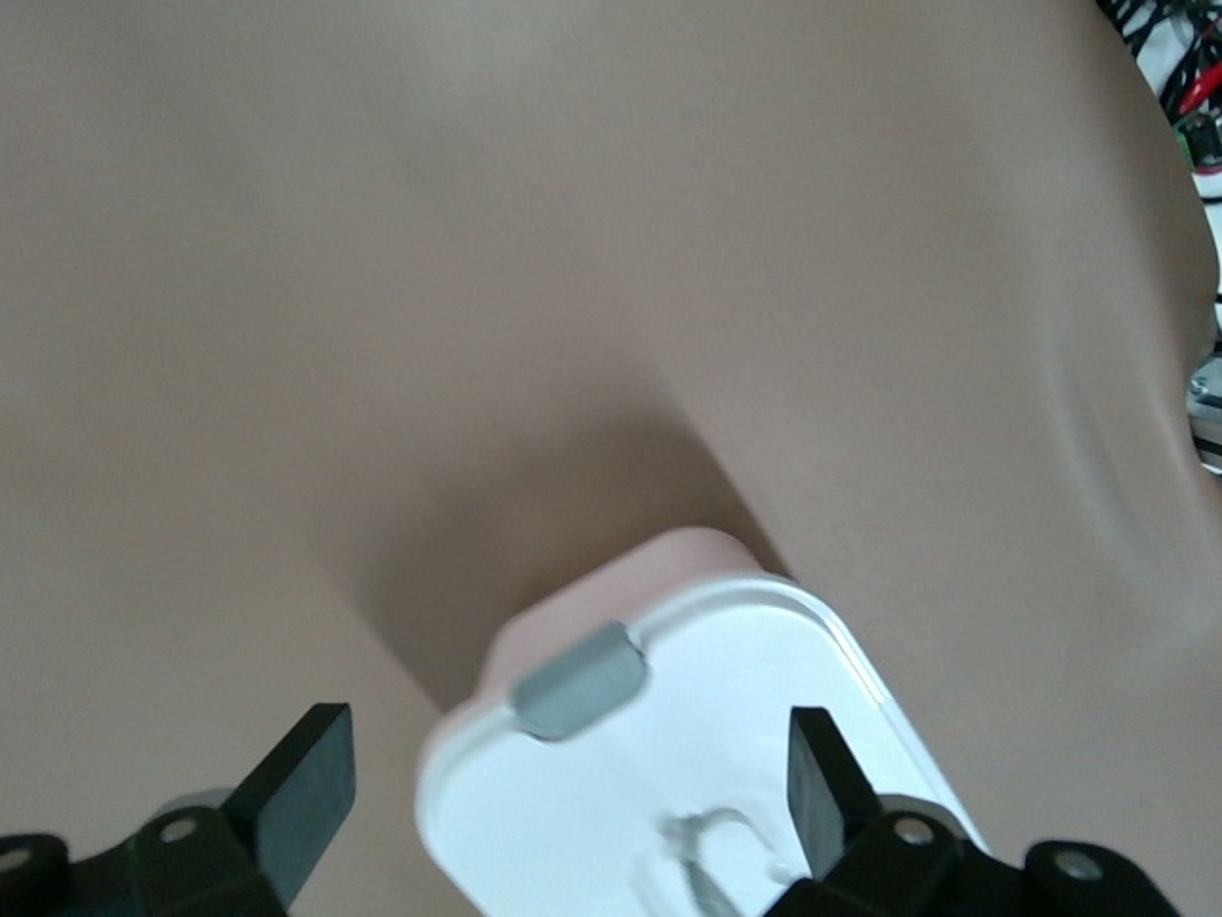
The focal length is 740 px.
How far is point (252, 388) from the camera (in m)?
0.45
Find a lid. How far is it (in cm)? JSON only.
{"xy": [613, 784], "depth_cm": 36.3}
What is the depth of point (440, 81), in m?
0.41
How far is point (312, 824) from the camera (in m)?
0.13
